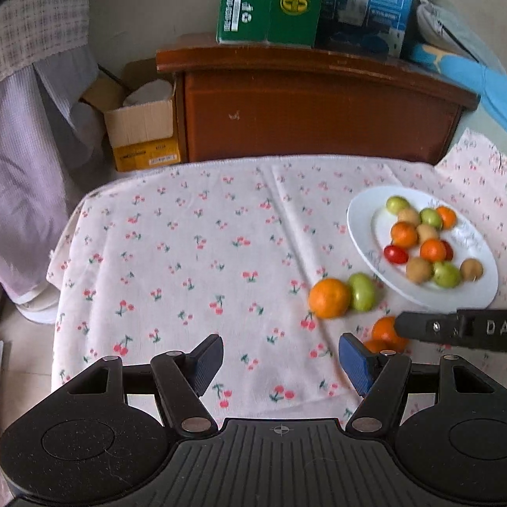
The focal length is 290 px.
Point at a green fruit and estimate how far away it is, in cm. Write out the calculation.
Location: (363, 291)
Edge pixels: (361, 272), (365, 312)
Size in pixels = √((365 − 361)² + (312 − 272)²) = 40 px
Actual size ≈ 3.5 cm
Distance from the camera = focal length × actual size ÷ size in pixels = 290 × 3.5 ÷ 40 = 25.4 cm
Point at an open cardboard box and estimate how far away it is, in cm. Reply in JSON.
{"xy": [141, 124], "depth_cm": 41.2}
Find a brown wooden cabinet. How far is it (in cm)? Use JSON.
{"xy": [313, 113], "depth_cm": 35.7}
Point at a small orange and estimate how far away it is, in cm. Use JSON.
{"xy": [385, 331], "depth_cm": 21.5}
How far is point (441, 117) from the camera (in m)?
0.389
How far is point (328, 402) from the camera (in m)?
0.196
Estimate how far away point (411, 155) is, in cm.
44.5
